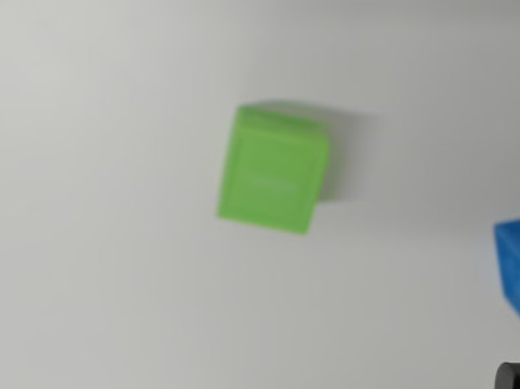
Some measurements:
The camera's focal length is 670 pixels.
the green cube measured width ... 56mm
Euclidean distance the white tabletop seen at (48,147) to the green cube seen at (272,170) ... 151mm
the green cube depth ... 371mm
